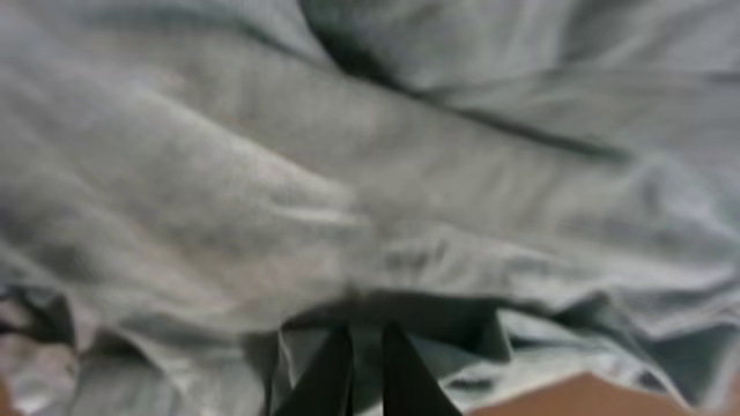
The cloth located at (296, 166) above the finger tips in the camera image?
yes
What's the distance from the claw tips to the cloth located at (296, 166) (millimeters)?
48
